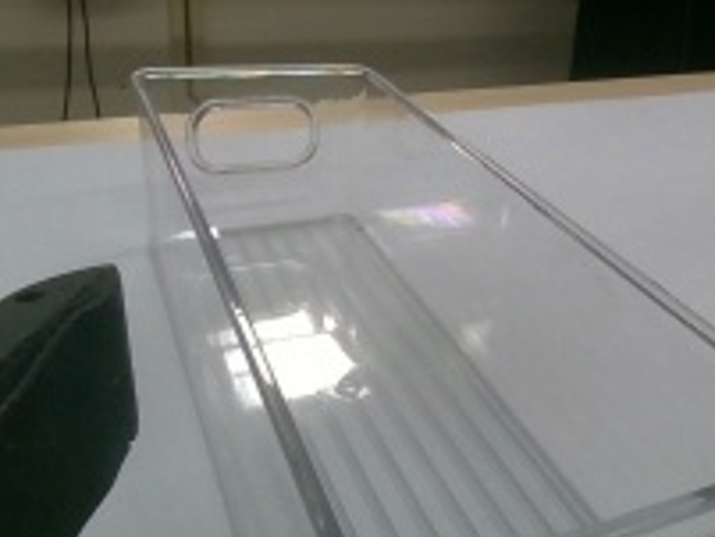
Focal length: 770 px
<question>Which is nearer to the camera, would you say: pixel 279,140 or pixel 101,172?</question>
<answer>In the comparison between pixel 279,140 and pixel 101,172, the closer to the camera is pixel 279,140.</answer>
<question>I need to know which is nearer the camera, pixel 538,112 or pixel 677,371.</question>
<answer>Weighing pixel 538,112 against pixel 677,371 for camera distance, the nearer is pixel 677,371.</answer>
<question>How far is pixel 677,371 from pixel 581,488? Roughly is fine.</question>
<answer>The real-world distance between pixel 677,371 and pixel 581,488 is approximately 62 millimetres.</answer>
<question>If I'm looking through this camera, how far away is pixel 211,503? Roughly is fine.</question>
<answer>As far as I can tell, pixel 211,503 is 225 millimetres from the camera.</answer>
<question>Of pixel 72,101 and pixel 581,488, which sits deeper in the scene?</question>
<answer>Of pixel 72,101 and pixel 581,488, the more distant from the viewpoint is pixel 72,101.</answer>
